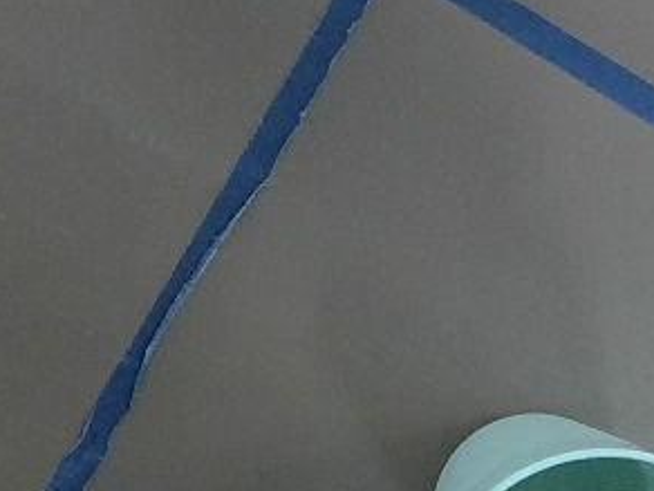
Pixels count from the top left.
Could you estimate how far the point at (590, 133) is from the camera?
283 mm

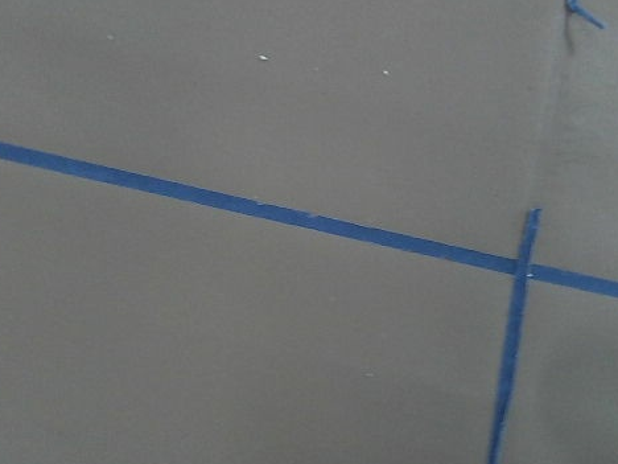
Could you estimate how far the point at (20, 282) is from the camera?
369 mm

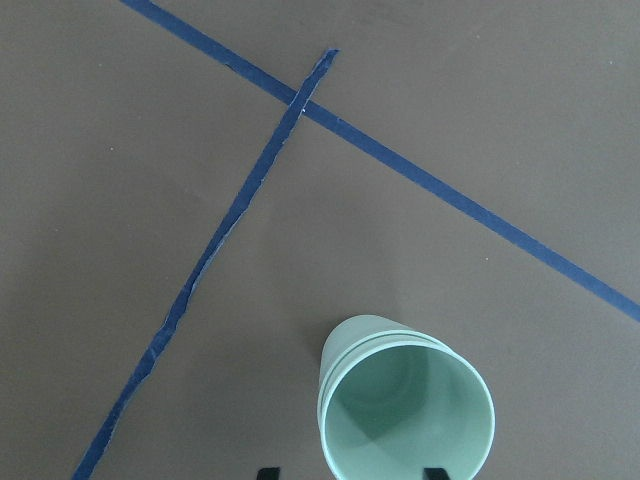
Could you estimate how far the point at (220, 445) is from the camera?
290 mm

